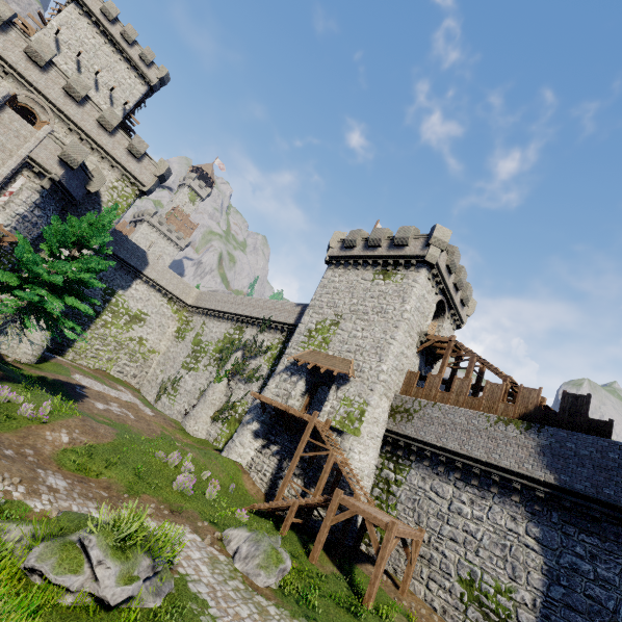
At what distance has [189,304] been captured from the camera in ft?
158

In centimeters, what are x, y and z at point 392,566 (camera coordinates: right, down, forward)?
(453, 1413, 1810)

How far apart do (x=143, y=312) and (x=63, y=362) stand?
40.0ft

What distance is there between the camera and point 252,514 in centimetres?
1771

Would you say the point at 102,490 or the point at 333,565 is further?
the point at 333,565

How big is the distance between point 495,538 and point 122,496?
1682 cm

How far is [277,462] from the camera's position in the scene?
77.1ft

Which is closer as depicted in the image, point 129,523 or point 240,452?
point 129,523

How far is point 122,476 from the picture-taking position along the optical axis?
47.3 ft

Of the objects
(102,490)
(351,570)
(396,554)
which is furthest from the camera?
(396,554)

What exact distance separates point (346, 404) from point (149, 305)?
3333cm

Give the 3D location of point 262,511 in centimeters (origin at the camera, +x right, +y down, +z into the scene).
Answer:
(-288, 1201, 1975)

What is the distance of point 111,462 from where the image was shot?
14.9 metres

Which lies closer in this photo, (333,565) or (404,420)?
(333,565)

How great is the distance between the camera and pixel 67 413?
1709cm

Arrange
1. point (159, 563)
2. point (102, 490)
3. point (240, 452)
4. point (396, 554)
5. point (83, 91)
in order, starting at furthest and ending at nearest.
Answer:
1. point (83, 91)
2. point (240, 452)
3. point (396, 554)
4. point (102, 490)
5. point (159, 563)

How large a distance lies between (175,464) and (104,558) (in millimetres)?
11251

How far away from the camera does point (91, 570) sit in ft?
23.7

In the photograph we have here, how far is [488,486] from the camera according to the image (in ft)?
55.6

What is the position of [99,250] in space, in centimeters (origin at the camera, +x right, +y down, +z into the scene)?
(-1238, -355, 1966)

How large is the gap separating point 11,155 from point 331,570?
3438 centimetres

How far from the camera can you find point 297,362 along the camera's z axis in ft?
90.0

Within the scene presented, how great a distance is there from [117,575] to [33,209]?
2973 centimetres
